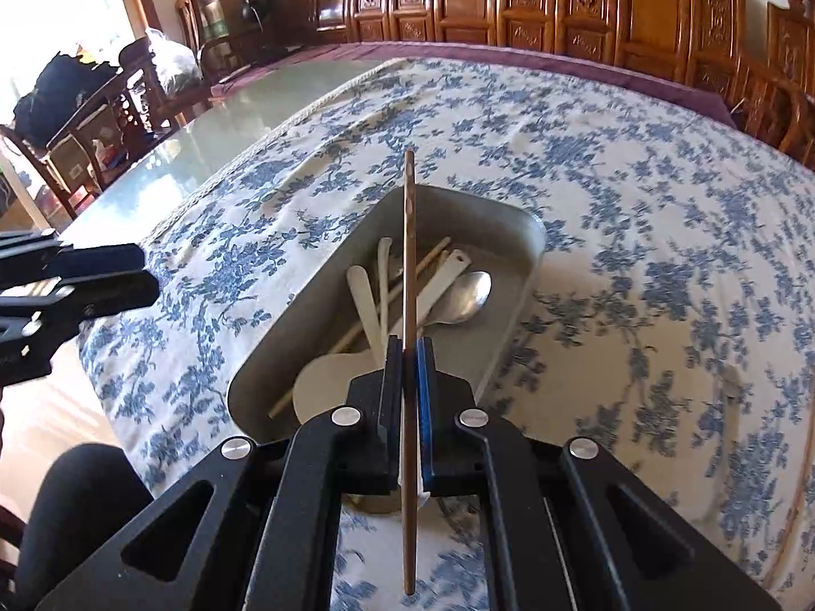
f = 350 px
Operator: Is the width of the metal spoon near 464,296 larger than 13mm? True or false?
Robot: true
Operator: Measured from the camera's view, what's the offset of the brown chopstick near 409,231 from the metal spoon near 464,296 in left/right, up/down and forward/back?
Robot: 37mm left, 38mm up, 66mm back
